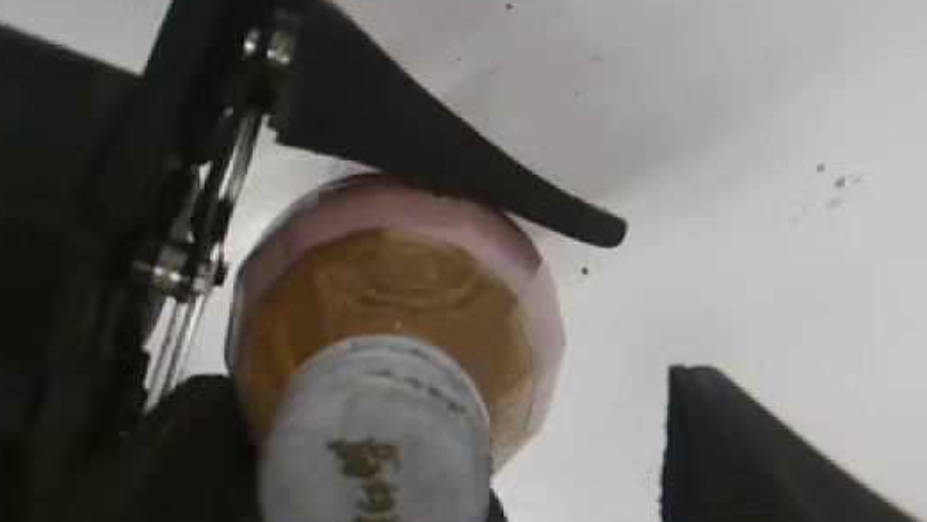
<question>From the wrist camera view, how far is the cap at (374, 473) from the fingertips? Reply in plain English.</question>
<answer>Straight-line range from the fingertips to the cap at (374, 473): 2.9 centimeters.</answer>
